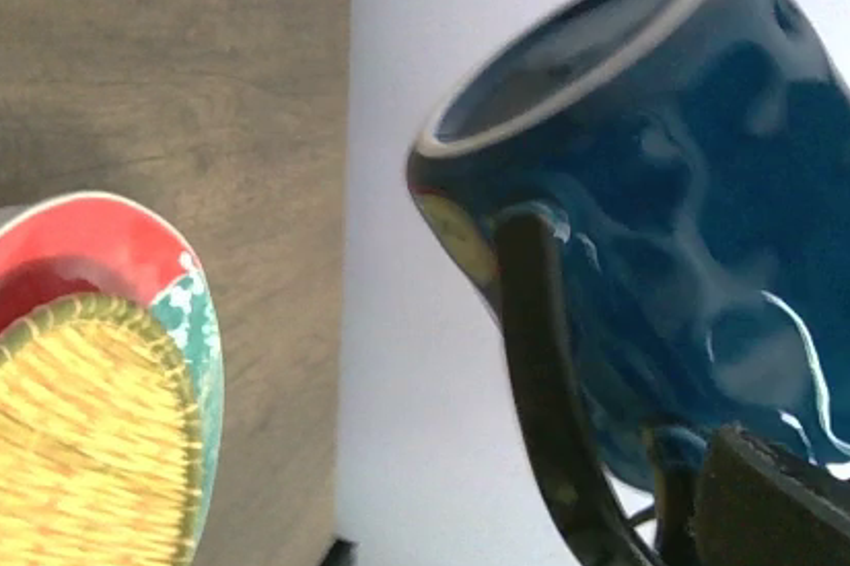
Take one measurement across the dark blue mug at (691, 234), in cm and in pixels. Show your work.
Physical span ≈ 10.9 cm
Edge pixels: (548, 17), (848, 471)
Apparent span = sqrt((848 - 548)^2 + (471 - 17)^2) = 544 px
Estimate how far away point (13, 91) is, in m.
0.32
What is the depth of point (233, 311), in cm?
52.7
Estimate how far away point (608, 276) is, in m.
0.14
